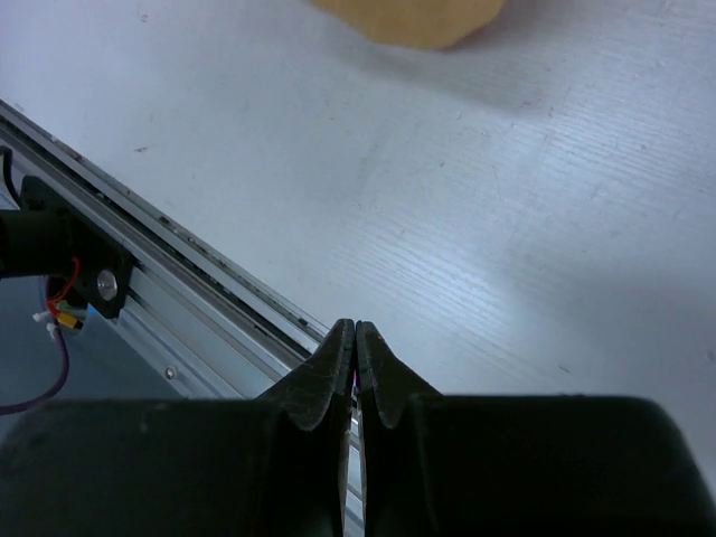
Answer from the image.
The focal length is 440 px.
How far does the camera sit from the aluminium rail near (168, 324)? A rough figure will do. 14 inches
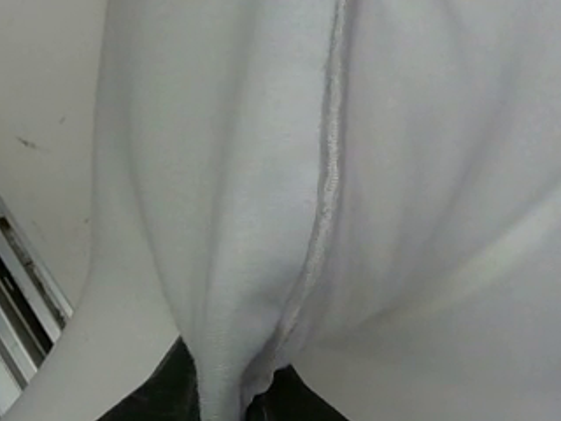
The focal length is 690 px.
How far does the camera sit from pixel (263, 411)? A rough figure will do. 4 inches
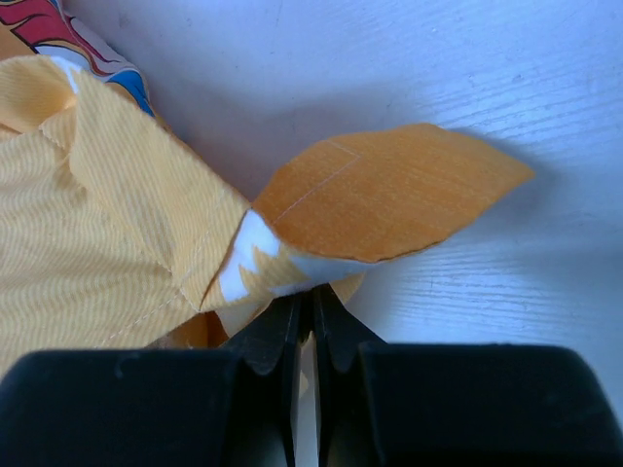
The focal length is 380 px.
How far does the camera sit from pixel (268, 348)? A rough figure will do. 3 inches
